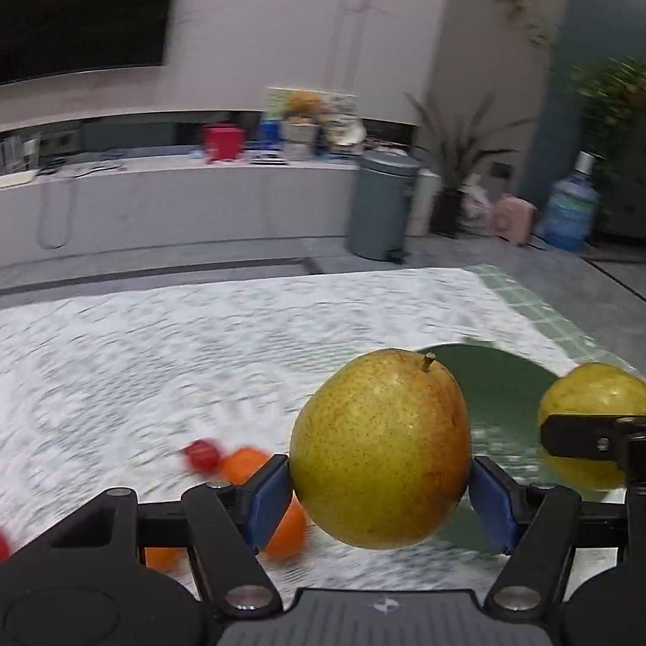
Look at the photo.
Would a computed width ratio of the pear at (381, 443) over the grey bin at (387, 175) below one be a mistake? no
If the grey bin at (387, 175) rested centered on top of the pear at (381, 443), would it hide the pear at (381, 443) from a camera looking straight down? yes
